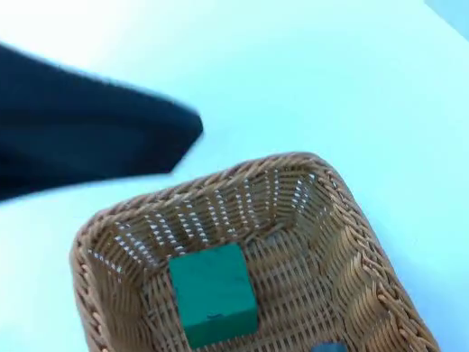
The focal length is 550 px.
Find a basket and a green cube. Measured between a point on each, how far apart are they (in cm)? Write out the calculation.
Basket: at (326, 284), depth ≈ 41.3 cm
Green cube: at (212, 284), depth ≈ 35.8 cm
Difference in the image plane ≈ 8.0 cm
Depth difference = 41.3 − 35.8 = 5.5 cm
Distance = √(difference in the image plane² + depth difference²) = √(8.0² + 5.5²) = 9.7 cm
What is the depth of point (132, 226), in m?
0.386
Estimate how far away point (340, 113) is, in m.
0.508
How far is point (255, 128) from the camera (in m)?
0.498
